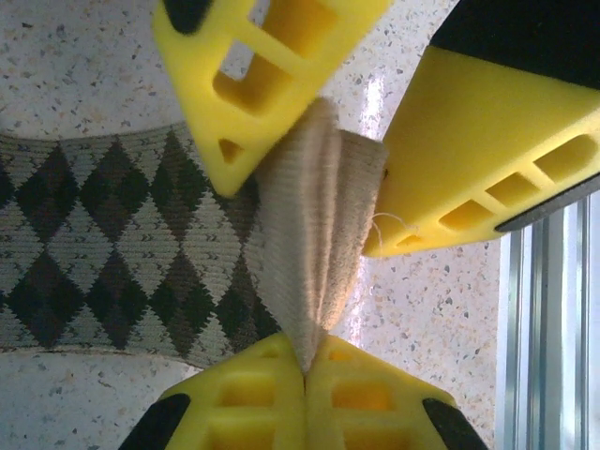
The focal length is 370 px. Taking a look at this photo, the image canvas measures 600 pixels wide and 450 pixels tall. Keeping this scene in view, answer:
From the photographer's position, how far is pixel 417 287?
184mm

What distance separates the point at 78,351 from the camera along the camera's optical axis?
141 mm

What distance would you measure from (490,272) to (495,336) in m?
0.034

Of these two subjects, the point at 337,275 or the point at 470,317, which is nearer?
the point at 337,275

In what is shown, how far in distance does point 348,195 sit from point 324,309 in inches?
1.01

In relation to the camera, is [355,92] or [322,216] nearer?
[322,216]

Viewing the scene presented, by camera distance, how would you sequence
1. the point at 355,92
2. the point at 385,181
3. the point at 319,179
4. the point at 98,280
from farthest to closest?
1. the point at 355,92
2. the point at 98,280
3. the point at 385,181
4. the point at 319,179

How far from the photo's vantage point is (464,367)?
0.619 feet

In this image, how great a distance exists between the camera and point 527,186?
8.2cm

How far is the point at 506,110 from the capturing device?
80 mm

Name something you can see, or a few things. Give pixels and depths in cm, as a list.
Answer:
- argyle sock (94, 252): 13.9 cm

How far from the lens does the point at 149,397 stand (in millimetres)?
149

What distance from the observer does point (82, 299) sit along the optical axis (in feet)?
0.451

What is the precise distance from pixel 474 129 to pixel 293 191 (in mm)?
47

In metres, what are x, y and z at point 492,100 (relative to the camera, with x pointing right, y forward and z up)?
(0.045, 0.084, 0.029)

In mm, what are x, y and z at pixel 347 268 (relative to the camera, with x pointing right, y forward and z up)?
(11, 83, -10)

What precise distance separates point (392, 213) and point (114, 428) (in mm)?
138

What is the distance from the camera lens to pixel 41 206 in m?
0.138
